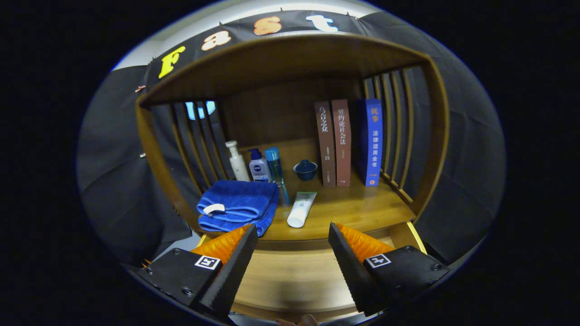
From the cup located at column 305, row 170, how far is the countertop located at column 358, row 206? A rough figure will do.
196 millimetres
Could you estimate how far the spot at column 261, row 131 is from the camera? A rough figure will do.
506 millimetres
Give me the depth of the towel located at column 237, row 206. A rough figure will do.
292 millimetres
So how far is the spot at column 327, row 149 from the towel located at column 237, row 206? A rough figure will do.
263 millimetres
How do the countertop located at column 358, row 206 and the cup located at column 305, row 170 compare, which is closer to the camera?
the countertop
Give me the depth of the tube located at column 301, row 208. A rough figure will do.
305 millimetres
